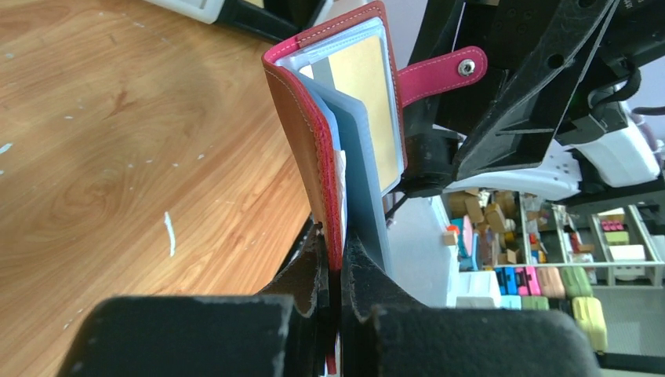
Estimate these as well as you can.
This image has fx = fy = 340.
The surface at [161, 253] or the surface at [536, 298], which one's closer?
the surface at [161, 253]
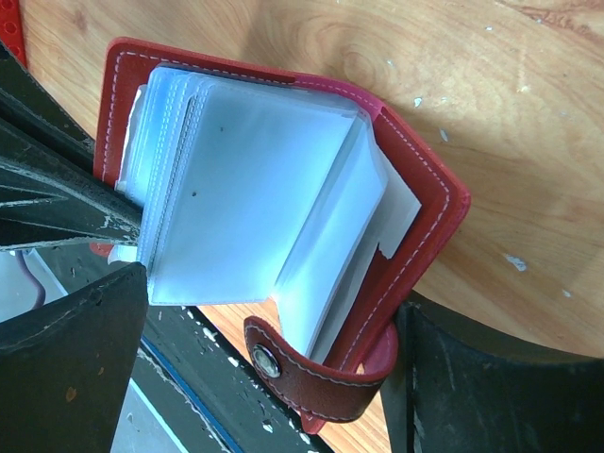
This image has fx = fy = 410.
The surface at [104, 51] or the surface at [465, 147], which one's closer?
the surface at [465, 147]
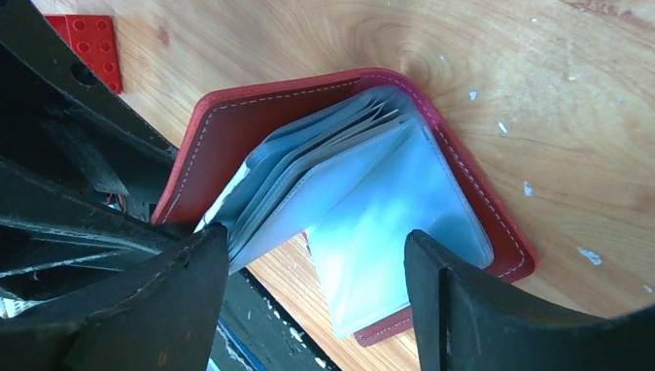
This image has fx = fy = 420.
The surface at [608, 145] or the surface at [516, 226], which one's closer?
the surface at [608, 145]
